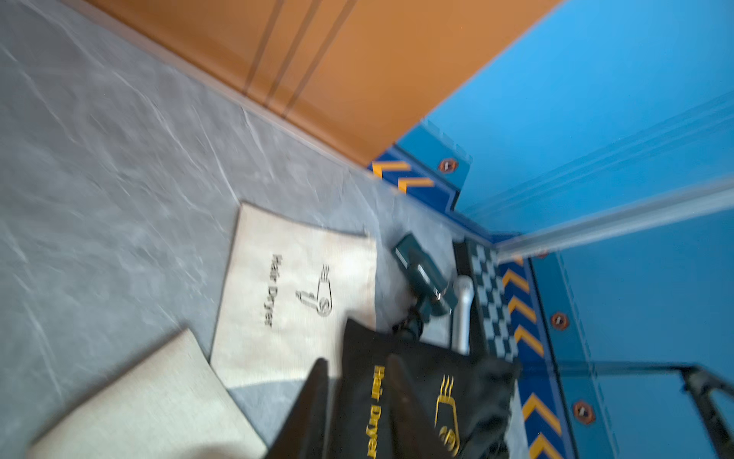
[request] How far do I need to slide sideways to line up with the black drawstring bag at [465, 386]?
[reply] 12.4 cm right.
[request] What's the along-axis gap between the gripper tips and the black drawstring bag?
[reply] Approximately 12.6 cm.
[request] how far up or down should you move the gripper, in its own frame, to line up on the black drawstring bag?
[reply] 20.5 cm down.
